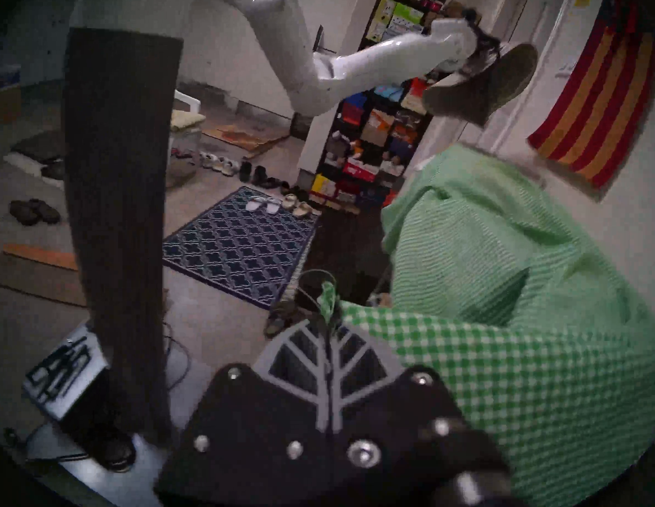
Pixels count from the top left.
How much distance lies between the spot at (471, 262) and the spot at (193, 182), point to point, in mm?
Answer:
2284 millimetres
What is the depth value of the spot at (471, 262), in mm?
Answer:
296 millimetres
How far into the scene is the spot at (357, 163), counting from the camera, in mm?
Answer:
2199 millimetres
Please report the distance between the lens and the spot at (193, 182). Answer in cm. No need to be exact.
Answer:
210 centimetres
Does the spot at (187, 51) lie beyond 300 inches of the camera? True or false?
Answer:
False
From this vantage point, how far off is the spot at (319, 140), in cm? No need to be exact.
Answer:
225 centimetres
